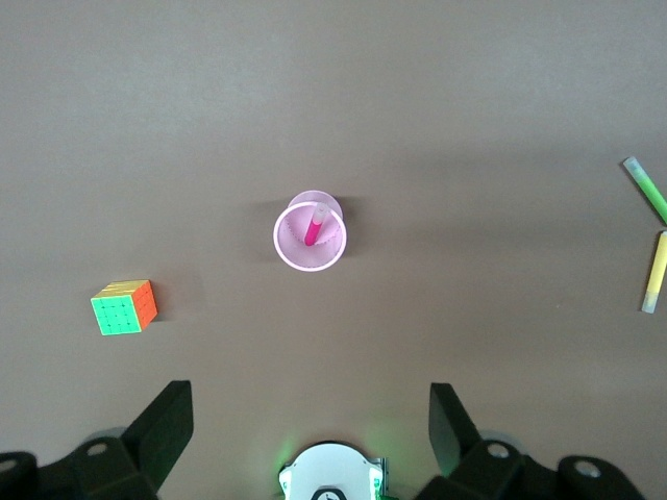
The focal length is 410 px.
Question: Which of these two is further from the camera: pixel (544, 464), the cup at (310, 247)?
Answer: pixel (544, 464)

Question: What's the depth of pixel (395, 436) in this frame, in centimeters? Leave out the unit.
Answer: 72.1

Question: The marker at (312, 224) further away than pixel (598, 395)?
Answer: no

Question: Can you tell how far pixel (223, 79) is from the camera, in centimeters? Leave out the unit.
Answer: 52.9

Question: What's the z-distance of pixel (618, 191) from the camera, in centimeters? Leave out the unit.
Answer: 58.0

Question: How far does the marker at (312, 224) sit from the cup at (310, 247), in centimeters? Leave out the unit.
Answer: 6.2

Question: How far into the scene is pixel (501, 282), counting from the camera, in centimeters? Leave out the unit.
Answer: 62.5

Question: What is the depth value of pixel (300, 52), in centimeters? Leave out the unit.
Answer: 51.9

